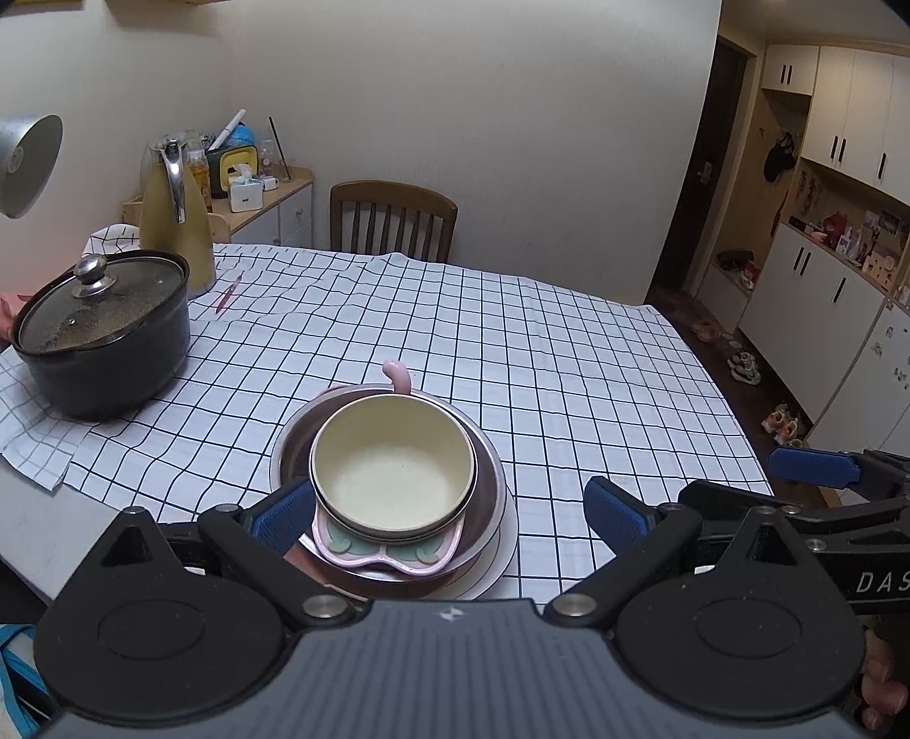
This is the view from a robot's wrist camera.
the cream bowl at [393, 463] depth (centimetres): 32.3
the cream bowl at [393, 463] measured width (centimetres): 11.4
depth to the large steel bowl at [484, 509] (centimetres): 31.2
